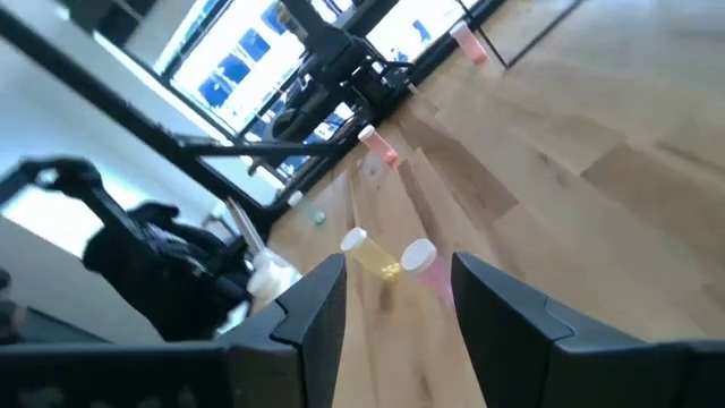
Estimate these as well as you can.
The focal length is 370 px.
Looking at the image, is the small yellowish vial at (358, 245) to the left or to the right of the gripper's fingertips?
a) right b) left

b)

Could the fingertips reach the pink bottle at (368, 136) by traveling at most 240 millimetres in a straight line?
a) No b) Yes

a)

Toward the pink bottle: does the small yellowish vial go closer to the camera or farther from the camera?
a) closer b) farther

b)

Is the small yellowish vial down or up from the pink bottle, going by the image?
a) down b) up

a)

